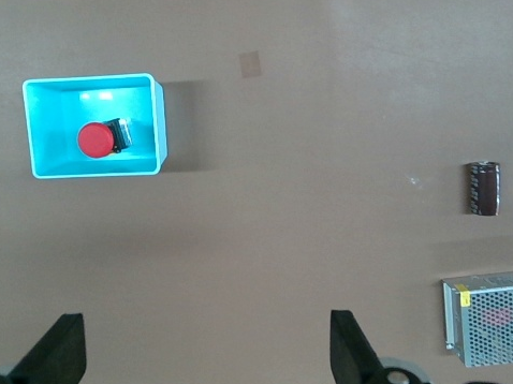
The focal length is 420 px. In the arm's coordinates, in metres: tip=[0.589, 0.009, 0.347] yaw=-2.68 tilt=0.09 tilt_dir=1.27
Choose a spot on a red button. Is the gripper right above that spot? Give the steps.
Red button: at (94, 139)
Going straight down, the gripper lands at: (246, 170)
Offset right in the image: about -0.158 m
Offset up in the image: about 0.047 m
Image right, in the arm's axes = (cos(yaw), sin(yaw)) = (cos(-2.68), sin(-2.68)) = (-0.895, -0.445)
Image up, in the arm's axes = (-sin(yaw), cos(yaw)) = (0.445, -0.895)
Move = offset right * image right + offset up * image up = -0.158 * (-0.895, -0.445) + 0.047 * (0.445, -0.895) = (0.162, 0.028) m
New position = tip + move = (0.589, 0.009) + (0.162, 0.028) = (0.751, 0.037) m
Distance to move = sqrt(0.162^2 + 0.028^2) = 0.164 m
Lined up (within 0.02 m)? 0.164 >= 0.02, so no
